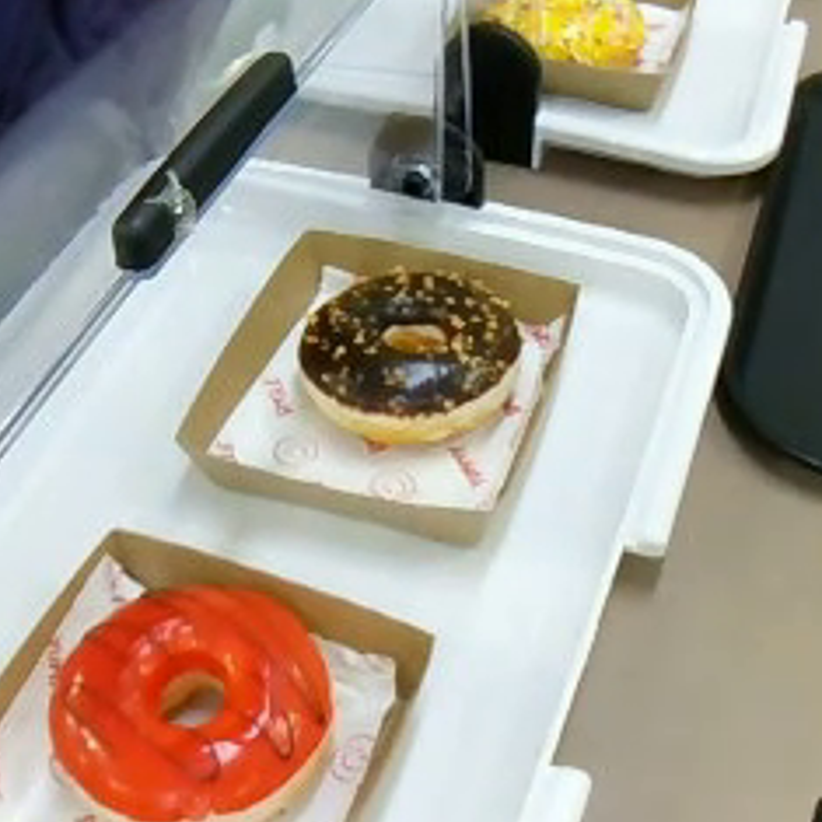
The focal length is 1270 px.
To fix the centring error on the red-iced donut @ (166, 774), should the camera be rotated right or left?
left
To centre the red-iced donut @ (166, 774) by extending the frame, which side should I extend, right or left?
left
